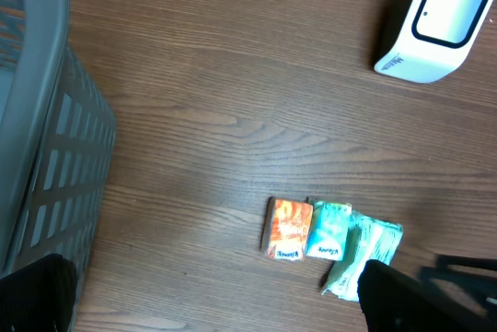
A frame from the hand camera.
what in-plane offset gets the end effector aligned with the grey plastic basket at pixel x=17, y=118 in the wrist cam view
(in cm) A rough figure will do. 8 left, 4 up
How far does the grey plastic basket at pixel x=17, y=118 lie from the point of view of this shot in cm? A rough figure will do. Just the number. 12
